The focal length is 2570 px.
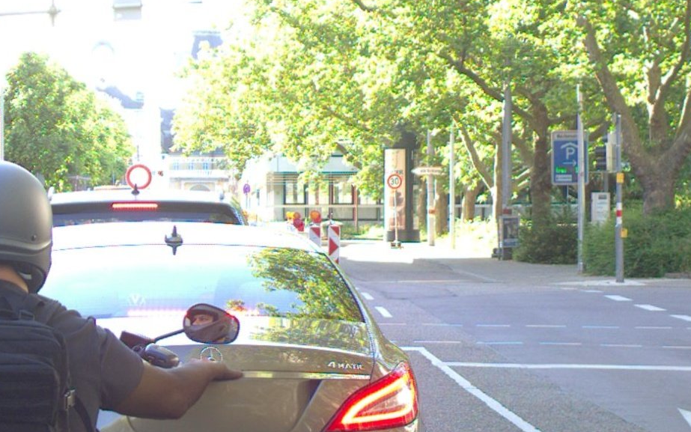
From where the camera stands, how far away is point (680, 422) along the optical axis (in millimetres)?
18270

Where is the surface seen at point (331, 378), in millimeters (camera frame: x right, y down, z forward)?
(-51, 582, 9255)

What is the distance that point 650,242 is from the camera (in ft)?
183

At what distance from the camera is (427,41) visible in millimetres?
73375

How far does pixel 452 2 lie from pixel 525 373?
1863 inches

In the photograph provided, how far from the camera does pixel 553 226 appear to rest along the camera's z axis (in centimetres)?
7204

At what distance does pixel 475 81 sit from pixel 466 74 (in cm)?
204

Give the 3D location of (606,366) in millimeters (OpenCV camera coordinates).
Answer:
(2524, 1447, 24959)

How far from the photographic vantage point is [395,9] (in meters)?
76.8

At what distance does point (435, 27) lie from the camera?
75324mm

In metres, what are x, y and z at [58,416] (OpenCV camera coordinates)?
(-0.54, 0.38, 4.84)

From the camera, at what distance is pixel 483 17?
7020 cm

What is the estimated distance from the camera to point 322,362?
362 inches

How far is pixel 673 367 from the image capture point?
82.4ft
